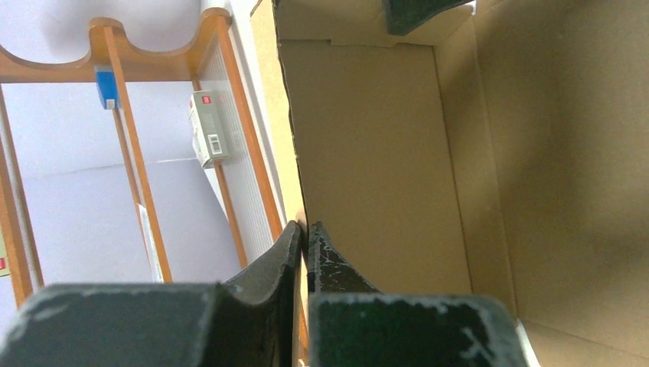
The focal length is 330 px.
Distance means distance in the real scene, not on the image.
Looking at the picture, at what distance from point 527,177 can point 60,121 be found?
0.72 metres

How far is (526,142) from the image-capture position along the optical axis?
0.597ft

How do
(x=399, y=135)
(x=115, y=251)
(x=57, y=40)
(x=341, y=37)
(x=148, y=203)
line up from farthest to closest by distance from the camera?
(x=115, y=251), (x=57, y=40), (x=148, y=203), (x=399, y=135), (x=341, y=37)

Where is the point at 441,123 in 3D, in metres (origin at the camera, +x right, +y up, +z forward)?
(0.079, 0.042, 0.220)

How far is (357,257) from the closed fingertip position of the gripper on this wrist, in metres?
0.05

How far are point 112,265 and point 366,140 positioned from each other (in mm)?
587

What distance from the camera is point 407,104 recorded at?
0.21 metres

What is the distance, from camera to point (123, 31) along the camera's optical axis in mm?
430

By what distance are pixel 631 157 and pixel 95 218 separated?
29.88 inches

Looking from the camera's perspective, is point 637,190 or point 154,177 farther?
point 154,177

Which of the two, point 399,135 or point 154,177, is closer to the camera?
point 399,135

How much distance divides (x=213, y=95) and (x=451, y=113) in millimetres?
431

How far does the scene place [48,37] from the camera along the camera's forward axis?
488 millimetres

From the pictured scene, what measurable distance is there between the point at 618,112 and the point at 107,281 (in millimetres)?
695

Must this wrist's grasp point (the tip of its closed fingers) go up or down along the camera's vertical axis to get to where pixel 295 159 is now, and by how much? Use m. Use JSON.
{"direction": "up", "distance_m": 0.029}

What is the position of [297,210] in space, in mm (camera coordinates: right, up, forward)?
(-11, -11, 145)

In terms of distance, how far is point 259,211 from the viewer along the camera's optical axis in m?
0.49

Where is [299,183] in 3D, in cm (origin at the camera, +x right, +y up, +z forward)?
(-1.0, 0.1, 14.2)

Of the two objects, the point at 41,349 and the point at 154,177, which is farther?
the point at 154,177

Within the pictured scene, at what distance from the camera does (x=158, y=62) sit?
1.692 feet

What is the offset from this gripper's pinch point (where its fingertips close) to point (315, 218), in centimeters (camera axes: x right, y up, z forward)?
(0.2, 0.1, 2.1)

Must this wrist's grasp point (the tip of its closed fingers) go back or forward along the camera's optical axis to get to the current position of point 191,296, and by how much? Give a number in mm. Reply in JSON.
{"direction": "back", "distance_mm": 116}

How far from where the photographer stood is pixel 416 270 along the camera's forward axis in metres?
0.20

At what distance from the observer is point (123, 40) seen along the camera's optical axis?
0.44 m

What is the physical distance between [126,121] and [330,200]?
0.35 meters

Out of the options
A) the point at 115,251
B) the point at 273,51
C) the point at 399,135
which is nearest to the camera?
the point at 273,51

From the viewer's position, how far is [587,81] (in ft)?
0.51
